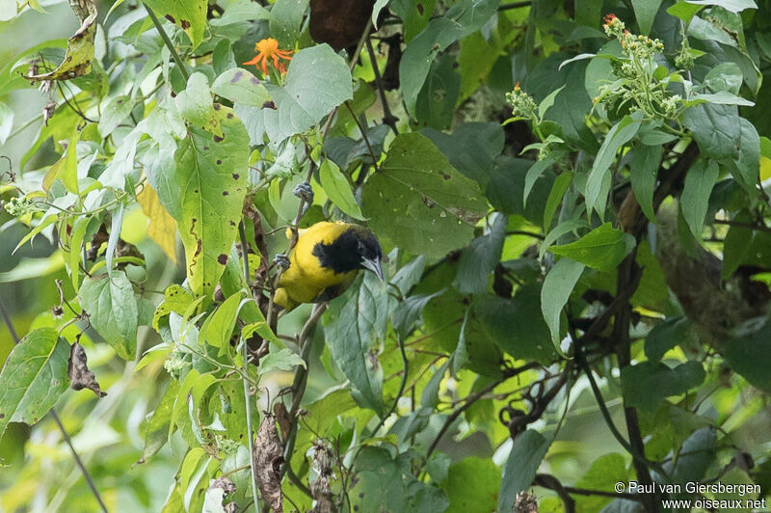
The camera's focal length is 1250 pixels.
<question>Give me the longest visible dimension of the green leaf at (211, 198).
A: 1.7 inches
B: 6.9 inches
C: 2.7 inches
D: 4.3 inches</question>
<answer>D</answer>
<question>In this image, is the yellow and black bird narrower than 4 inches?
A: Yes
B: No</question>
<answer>A</answer>
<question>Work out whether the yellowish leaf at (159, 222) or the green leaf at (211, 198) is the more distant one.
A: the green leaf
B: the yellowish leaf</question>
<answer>B</answer>
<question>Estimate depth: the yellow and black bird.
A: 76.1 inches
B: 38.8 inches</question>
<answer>B</answer>
